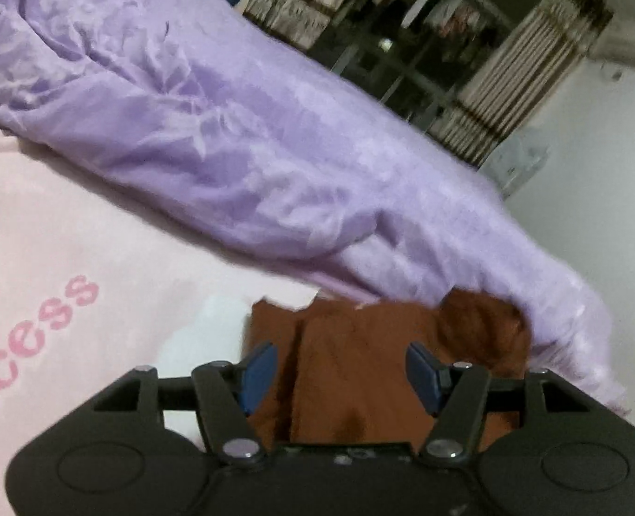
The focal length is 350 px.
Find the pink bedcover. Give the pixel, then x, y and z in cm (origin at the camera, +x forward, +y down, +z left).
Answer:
[81, 240], at (23.0, -1.5, 19.1)

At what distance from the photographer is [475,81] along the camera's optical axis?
1904 mm

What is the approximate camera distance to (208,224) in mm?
304

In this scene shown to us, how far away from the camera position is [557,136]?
6.029 ft

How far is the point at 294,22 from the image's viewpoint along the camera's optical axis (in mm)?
1653

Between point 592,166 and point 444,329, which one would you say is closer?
point 444,329

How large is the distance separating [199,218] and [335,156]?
0.271m

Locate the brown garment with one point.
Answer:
(360, 371)

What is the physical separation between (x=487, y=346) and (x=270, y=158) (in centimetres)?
32.4

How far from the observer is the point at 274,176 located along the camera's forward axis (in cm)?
35.3

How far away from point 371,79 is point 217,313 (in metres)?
3.154

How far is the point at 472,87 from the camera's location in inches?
75.69

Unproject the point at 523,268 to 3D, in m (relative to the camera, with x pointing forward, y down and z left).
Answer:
(0.606, 0.019, -0.411)

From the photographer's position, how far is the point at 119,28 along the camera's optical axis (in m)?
0.372

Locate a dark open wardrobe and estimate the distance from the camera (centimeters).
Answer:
(420,40), 235.4 centimeters

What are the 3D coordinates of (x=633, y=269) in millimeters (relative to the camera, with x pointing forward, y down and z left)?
(1121, 44, -1485)

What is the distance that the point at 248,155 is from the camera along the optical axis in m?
0.349

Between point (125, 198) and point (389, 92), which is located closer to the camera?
point (125, 198)

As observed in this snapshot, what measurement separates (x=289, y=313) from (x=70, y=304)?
164 mm

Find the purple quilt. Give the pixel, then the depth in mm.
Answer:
(225,138), 343 mm

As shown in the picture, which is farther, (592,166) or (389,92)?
(389,92)
